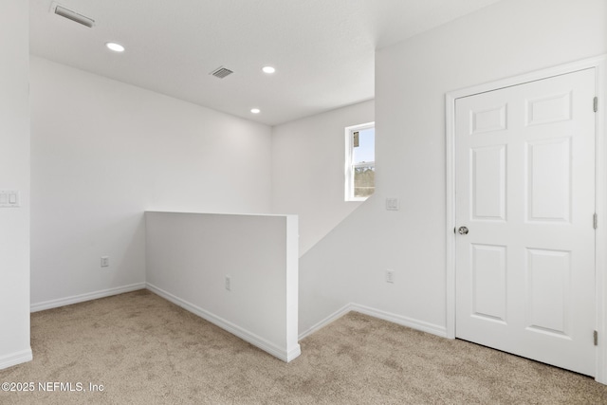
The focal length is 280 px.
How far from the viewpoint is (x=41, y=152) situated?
297cm

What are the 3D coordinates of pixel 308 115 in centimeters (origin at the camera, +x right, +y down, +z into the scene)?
(9, -149, 486)

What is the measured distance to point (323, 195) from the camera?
15.4ft

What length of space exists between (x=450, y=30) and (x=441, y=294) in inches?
86.5

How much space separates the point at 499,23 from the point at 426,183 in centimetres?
129

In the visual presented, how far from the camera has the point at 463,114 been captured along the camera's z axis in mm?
2301

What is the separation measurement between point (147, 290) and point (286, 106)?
10.7 feet

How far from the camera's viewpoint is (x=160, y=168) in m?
3.92

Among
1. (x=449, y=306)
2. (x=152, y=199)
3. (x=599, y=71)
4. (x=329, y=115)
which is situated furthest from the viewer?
(x=329, y=115)

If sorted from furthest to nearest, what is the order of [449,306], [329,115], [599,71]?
[329,115]
[449,306]
[599,71]

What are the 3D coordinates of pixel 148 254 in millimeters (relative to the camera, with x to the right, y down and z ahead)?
(-2038, 685, 3740)

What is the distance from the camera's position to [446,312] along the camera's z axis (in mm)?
2379

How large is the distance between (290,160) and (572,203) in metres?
3.95

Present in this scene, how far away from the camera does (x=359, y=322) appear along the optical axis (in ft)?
8.75

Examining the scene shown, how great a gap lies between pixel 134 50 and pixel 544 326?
4194 millimetres

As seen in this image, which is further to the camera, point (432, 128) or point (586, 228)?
point (432, 128)

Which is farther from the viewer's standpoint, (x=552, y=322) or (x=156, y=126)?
(x=156, y=126)

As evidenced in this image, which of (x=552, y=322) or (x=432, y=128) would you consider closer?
(x=552, y=322)

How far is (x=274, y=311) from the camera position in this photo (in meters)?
2.09

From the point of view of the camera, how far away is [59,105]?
10.2 feet

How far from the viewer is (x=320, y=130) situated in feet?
15.6

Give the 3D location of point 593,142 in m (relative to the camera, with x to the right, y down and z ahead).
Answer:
(1.85, -0.38, 1.82)

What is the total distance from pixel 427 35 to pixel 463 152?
1082 millimetres
